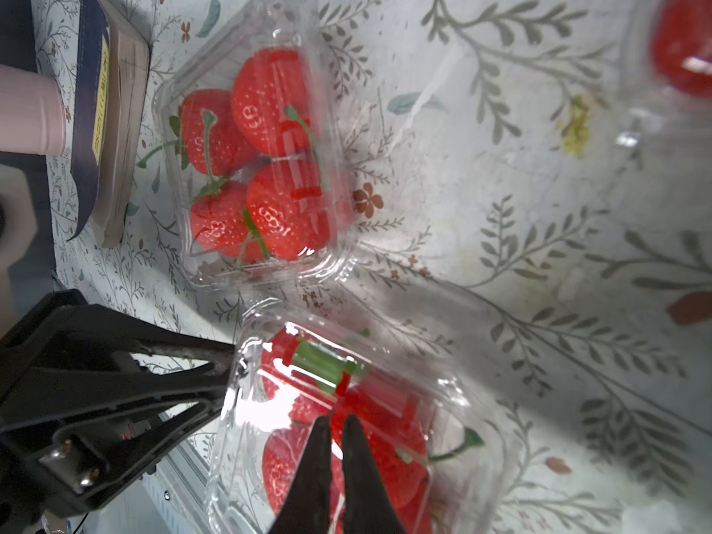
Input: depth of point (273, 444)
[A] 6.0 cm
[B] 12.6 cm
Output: [B]
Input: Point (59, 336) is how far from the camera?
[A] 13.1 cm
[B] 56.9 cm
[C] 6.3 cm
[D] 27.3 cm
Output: [A]
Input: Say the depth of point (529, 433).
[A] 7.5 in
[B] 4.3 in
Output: [B]
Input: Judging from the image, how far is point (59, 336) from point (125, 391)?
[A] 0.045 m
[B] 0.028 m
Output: [A]
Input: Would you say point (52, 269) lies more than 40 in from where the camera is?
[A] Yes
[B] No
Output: [B]
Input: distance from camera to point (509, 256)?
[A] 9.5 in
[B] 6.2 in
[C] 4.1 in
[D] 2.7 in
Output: [C]
